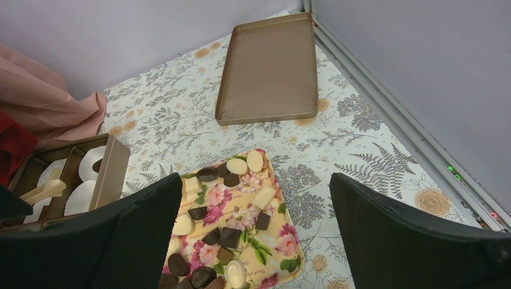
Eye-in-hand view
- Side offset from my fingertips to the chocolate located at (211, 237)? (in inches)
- left 2.6 in
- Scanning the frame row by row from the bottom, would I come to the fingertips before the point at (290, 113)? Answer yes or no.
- yes
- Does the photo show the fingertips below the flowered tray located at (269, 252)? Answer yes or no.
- no
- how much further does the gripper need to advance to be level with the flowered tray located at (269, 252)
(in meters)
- roughly 0.040 m
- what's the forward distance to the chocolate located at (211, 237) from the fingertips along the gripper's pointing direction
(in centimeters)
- roughly 5.9 cm
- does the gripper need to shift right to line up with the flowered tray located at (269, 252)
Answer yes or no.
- yes
